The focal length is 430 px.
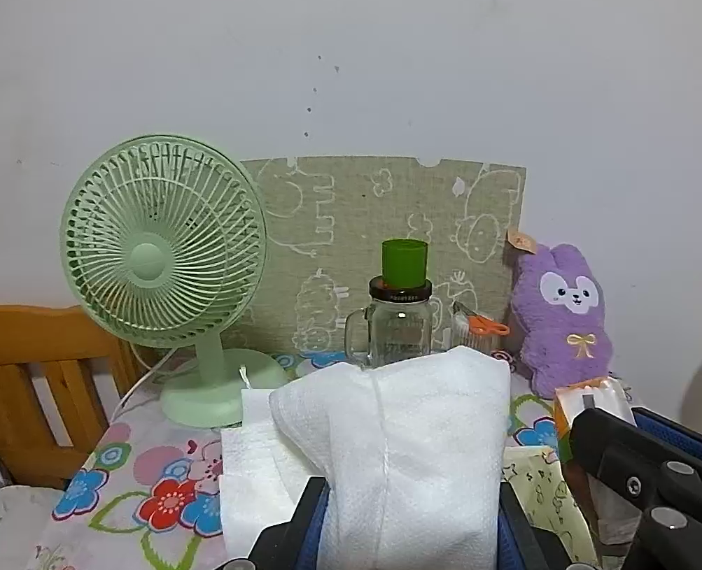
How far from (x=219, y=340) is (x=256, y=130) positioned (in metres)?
0.282

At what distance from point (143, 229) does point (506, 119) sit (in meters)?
0.471

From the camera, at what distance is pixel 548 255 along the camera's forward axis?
0.564 m

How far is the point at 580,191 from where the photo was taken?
57.1 cm

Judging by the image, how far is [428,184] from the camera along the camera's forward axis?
576 millimetres

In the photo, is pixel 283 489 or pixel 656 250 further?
pixel 656 250

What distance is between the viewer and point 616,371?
0.656m

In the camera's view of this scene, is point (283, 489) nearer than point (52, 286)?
Yes

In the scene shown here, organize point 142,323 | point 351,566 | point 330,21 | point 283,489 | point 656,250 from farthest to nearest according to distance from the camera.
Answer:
point 656,250
point 330,21
point 142,323
point 283,489
point 351,566

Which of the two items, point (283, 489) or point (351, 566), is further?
point (283, 489)

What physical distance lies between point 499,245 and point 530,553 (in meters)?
0.573

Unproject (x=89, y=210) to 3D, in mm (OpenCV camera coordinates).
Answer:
(-246, -83, 352)

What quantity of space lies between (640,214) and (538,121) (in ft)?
0.751

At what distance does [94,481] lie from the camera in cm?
36.7

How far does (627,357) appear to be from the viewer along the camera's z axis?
0.648m

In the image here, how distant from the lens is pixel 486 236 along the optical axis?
595 millimetres

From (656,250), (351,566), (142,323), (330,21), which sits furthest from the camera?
(656,250)

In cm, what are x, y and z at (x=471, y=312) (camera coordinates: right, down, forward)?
(16.4, 3.5, 57.2)

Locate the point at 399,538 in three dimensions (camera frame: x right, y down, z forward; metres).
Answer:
(0.010, 0.056, 0.083)

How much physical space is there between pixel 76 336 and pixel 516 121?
2.387 ft

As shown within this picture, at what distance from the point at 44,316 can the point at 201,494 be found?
0.459 m

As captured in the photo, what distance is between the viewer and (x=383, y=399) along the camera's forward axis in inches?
4.20

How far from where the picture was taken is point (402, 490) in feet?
0.291
